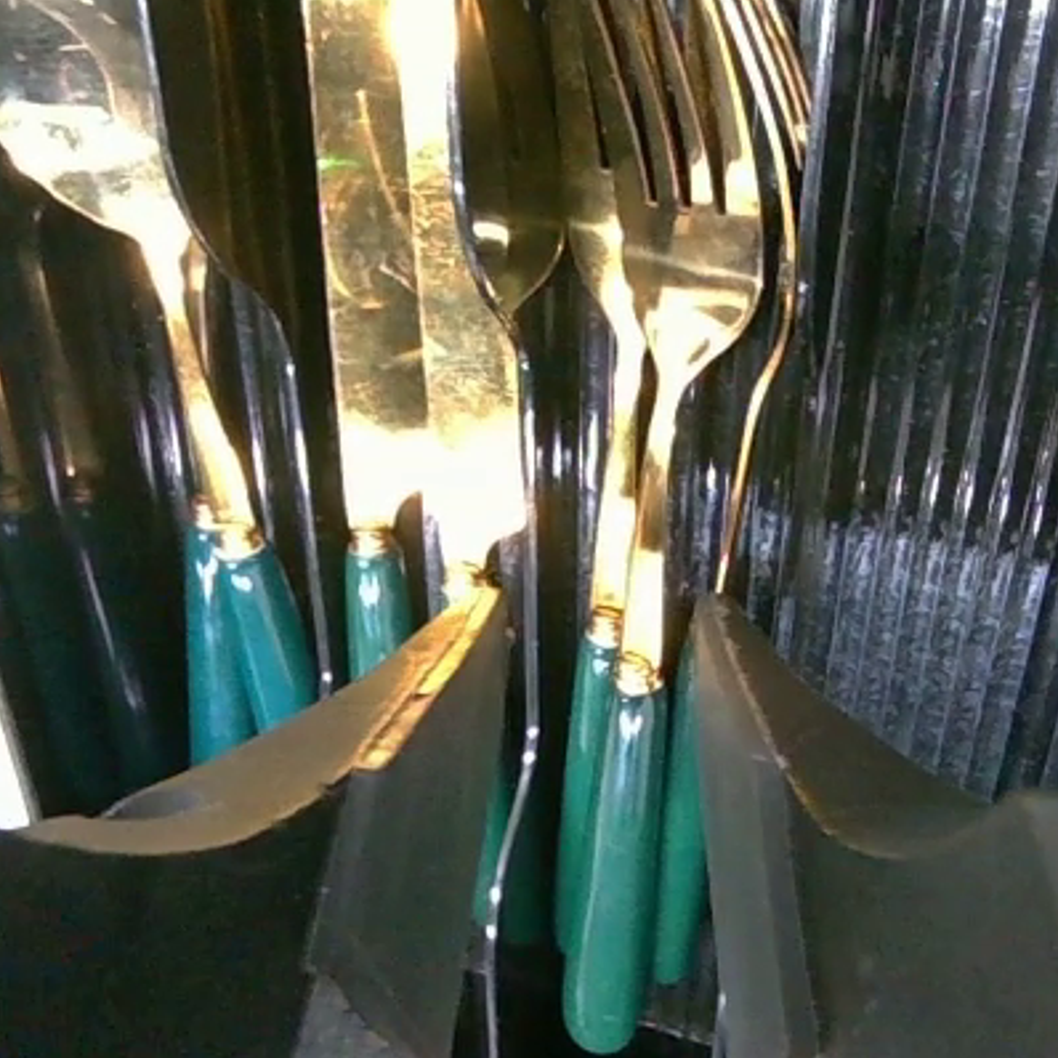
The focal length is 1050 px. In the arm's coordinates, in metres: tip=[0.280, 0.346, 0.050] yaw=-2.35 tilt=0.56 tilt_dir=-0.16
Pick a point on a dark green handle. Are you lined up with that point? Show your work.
Dark green handle: at (610, 942)
Spot straight below the gripper: (645, 552)
Offset right in the picture ≈ -0.003 m
Offset up in the picture ≈ -0.076 m
Picture right, in the arm's axes = (cos(yaw), sin(yaw)) = (cos(-2.35), sin(-2.35)) = (-0.703, -0.711)
Picture up, in the arm's axes = (-sin(yaw), cos(yaw)) = (0.711, -0.703)
Move = offset right × picture right + offset up × picture up = -0.003 × (-0.703, -0.711) + (-0.076) × (0.711, -0.703) = (-0.052, 0.056) m
New position = tip + move = (0.280, 0.346) + (-0.052, 0.056) = (0.228, 0.402) m
Length of the move = √((-0.052)² + 0.056²) = 0.076 m
Lined up (within 0.02 m)? 0.076 ≥ 0.02, so no
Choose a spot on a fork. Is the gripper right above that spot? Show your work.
Fork: at (695, 224)
Spot straight below the gripper: (645, 552)
Offset right in the picture ≈ 0.007 m
Offset up in the picture ≈ 0.052 m
Picture right, in the arm's axes = (cos(yaw), sin(yaw)) = (cos(-2.35), sin(-2.35)) = (-0.703, -0.711)
Picture up, in the arm's axes = (-sin(yaw), cos(yaw)) = (0.711, -0.703)
Move = offset right × picture right + offset up × picture up = 0.007 × (-0.703, -0.711) + 0.052 × (0.711, -0.703) = (0.032, -0.042) m
New position = tip + move = (0.280, 0.346) + (0.032, -0.042) = (0.312, 0.304) m
Length of the move = √(0.032² + (-0.042)²) = 0.053 m
Lined up (within 0.02 m)? 0.053 ≥ 0.02, so no
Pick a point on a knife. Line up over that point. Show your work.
Knife: at (357, 17)
Spot straight below the gripper: (645, 552)
Offset right in the picture ≈ -0.042 m
Offset up in the picture ≈ 0.078 m
Picture right, in the arm's axes = (cos(yaw), sin(yaw)) = (cos(-2.35), sin(-2.35)) = (-0.703, -0.711)
Picture up, in the arm's axes = (-sin(yaw), cos(yaw)) = (0.711, -0.703)
Move = offset right × picture right + offset up × picture up = -0.042 × (-0.703, -0.711) + 0.078 × (0.711, -0.703) = (0.085, -0.025) m
New position = tip + move = (0.280, 0.346) + (0.085, -0.025) = (0.365, 0.321) m
Length of the move = √(0.085² + (-0.025)²) = 0.089 m
Lined up before the move (within 0.02 m)? 0.089 ≥ 0.02, so no
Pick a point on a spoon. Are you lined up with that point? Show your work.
Spoon: at (38, 11)
Spot straight below the gripper: (645, 552)
Offset right in the picture ≈ -0.076 m
Offset up in the picture ≈ 0.078 m
Picture right, in the arm's axes = (cos(yaw), sin(yaw)) = (cos(-2.35), sin(-2.35)) = (-0.703, -0.711)
Picture up, in the arm's axes = (-sin(yaw), cos(yaw)) = (0.711, -0.703)
Move = offset right × picture right + offset up × picture up = -0.076 × (-0.703, -0.711) + 0.078 × (0.711, -0.703) = (0.109, -0.001) m
New position = tip + move = (0.280, 0.346) + (0.109, -0.001) = (0.389, 0.345) m
Length of the move = √(0.109² + (-0.001)²) = 0.109 m
Lined up (within 0.02 m)? 0.109 ≥ 0.02, so no
